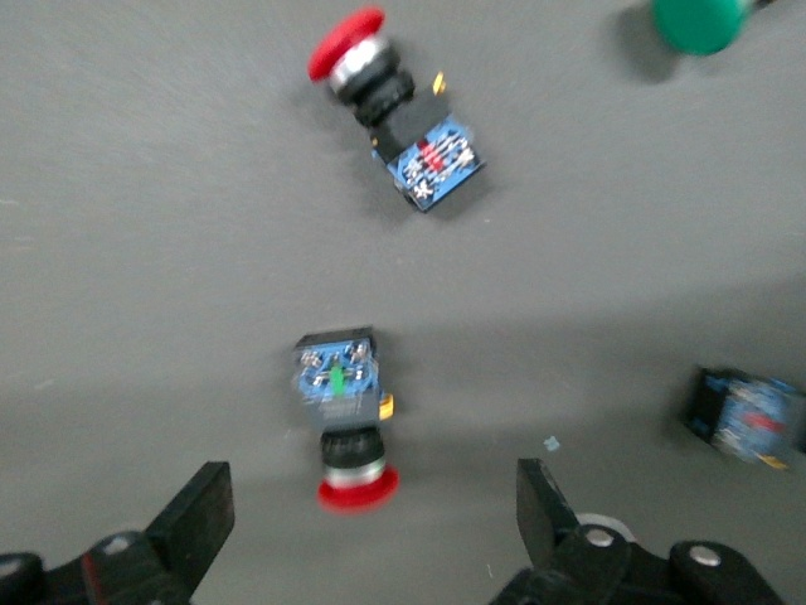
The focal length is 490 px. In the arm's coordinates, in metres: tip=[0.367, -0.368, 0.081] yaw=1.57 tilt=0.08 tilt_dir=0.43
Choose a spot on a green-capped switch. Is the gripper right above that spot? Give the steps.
Green-capped switch: at (698, 25)
Where the gripper would land: (380, 421)
Gap right in the picture ≈ 0.135 m
Gap up in the picture ≈ 0.166 m
Picture right, in the arm's axes = (cos(yaw), sin(yaw)) = (cos(1.57), sin(1.57)) = (0.001, 1.000)
Picture up, in the arm's axes = (-sin(yaw), cos(yaw)) = (-1.000, 0.001)
Move = gap right × picture right + gap up × picture up = 0.135 × (0.001, 1.000) + 0.166 × (-1.000, 0.001) = (-0.166, 0.135) m
Target = tip + move = (0.367, -0.368) + (-0.166, 0.135) = (0.201, -0.233) m
Distance to move = √((-0.166)² + 0.135²) = 0.214 m
Lined up (within 0.02 m)? 0.214 ≥ 0.02, so no
